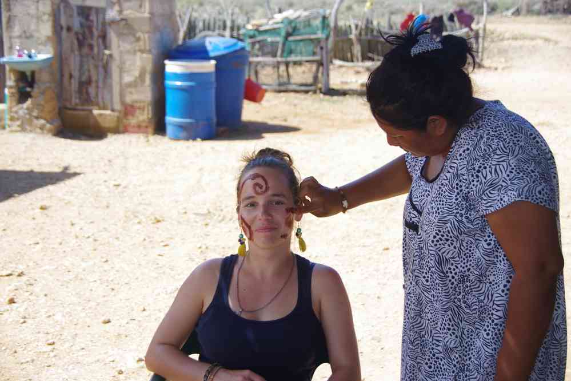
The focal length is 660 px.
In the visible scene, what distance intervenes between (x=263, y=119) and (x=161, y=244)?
6045 mm

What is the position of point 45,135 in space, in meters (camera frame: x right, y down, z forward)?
(-3.24, -0.74, 8.92)

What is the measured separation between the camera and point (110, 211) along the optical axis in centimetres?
589

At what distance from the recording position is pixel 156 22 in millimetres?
9008

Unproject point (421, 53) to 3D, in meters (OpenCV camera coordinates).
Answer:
(0.34, -0.35, 1.67)

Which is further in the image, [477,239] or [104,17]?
[104,17]

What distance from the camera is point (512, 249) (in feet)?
5.14

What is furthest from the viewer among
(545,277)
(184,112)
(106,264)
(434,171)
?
(184,112)

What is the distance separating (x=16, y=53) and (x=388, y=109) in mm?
8254

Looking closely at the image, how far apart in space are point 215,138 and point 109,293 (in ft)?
17.0

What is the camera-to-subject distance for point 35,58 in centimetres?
853

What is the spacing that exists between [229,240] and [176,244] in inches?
16.2

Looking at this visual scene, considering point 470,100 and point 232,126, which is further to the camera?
point 232,126

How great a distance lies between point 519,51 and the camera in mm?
20750

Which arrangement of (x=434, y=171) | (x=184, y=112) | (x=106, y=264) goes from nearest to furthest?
1. (x=434, y=171)
2. (x=106, y=264)
3. (x=184, y=112)

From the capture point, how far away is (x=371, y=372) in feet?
10.8

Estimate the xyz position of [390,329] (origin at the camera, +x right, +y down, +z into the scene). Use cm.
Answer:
(60, 79, 375)

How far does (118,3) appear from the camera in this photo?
344 inches

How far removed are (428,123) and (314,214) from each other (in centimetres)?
77

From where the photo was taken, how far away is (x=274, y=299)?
6.80 ft

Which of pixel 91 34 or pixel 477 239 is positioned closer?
pixel 477 239

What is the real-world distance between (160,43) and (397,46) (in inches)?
314

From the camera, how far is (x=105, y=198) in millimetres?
6285
